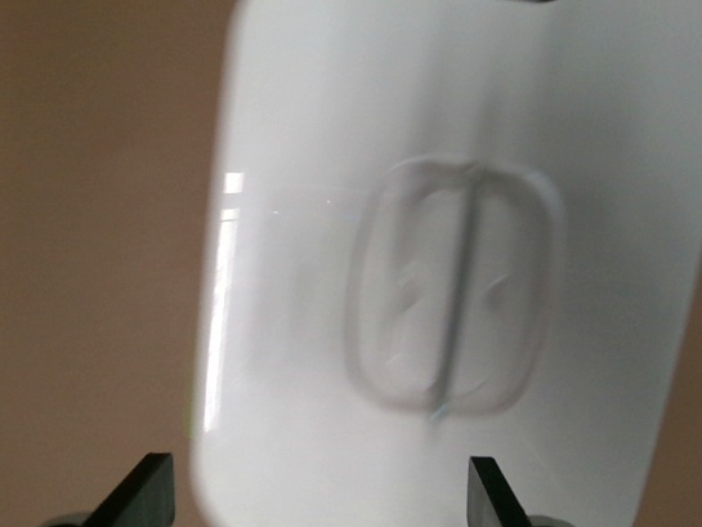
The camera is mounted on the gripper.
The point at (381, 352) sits 267 mm from the camera.
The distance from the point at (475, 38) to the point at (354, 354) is 171 mm.
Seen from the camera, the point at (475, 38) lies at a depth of 244 mm.
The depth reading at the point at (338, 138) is 252 mm.
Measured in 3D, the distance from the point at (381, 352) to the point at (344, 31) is 163 mm.
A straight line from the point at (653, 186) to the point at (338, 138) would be 166 mm long.
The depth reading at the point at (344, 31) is 246 mm.
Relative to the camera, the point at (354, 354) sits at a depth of 267 mm.
